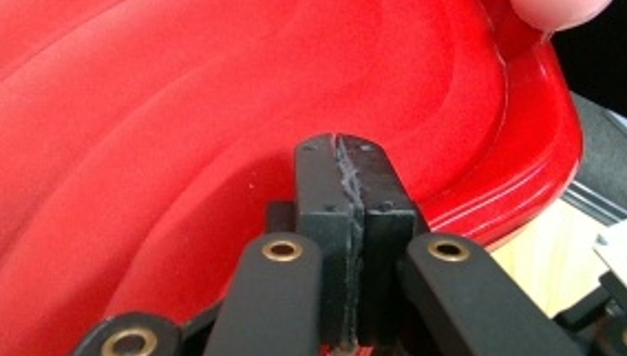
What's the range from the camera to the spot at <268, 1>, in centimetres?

11.9 centimetres.

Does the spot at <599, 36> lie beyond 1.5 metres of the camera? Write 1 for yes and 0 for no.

0

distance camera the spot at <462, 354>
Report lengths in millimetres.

58 millimetres.

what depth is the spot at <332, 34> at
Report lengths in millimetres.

130 millimetres.

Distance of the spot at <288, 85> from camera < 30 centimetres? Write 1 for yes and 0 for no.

1

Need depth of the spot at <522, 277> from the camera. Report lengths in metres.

0.484 metres.

